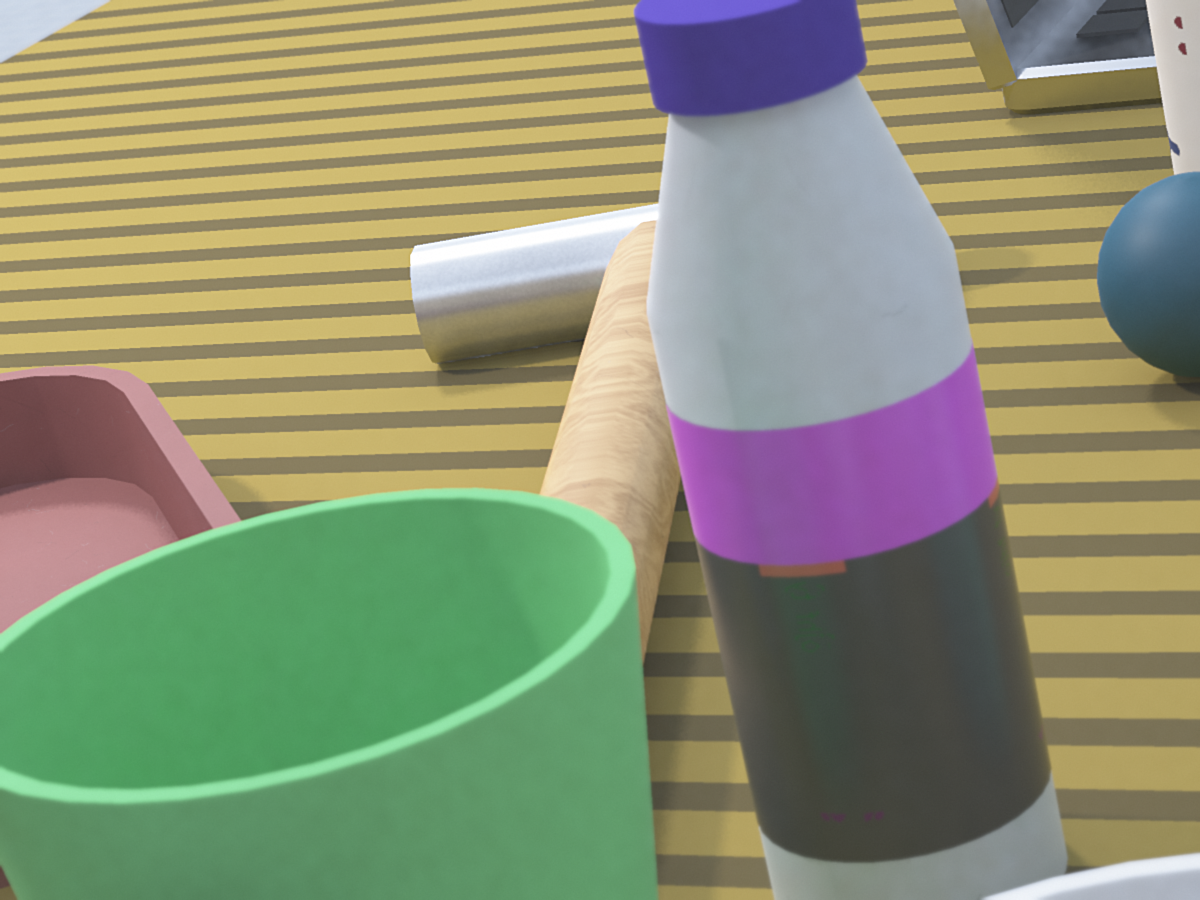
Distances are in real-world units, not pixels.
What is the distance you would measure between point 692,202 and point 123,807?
0.437 ft

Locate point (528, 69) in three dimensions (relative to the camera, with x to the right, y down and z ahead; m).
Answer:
(-0.021, -0.110, 1.049)

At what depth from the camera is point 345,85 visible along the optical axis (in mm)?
1078

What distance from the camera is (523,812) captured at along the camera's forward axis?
41.5cm

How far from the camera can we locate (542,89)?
1.025 m

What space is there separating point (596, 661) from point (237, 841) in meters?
0.047

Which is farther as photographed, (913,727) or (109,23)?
(109,23)

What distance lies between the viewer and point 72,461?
30.90 inches

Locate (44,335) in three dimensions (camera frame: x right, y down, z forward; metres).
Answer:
(-0.138, -0.028, 0.902)

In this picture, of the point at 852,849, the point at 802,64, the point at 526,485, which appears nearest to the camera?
the point at 802,64

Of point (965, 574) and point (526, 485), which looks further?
point (526, 485)

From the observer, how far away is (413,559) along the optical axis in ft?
1.566

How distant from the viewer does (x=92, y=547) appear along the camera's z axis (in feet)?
2.439

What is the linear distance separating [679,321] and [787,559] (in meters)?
0.036

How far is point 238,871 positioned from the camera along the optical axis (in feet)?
1.333

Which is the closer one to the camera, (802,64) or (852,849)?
(802,64)

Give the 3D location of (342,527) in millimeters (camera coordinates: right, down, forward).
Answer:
(-34, 10, 479)

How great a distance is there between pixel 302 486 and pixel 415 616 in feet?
0.931

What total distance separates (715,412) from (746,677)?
0.042 metres

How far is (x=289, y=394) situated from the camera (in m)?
0.819

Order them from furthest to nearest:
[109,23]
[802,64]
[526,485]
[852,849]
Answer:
[109,23], [526,485], [852,849], [802,64]

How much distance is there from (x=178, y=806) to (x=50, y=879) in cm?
2.6

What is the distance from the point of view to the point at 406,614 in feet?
1.574
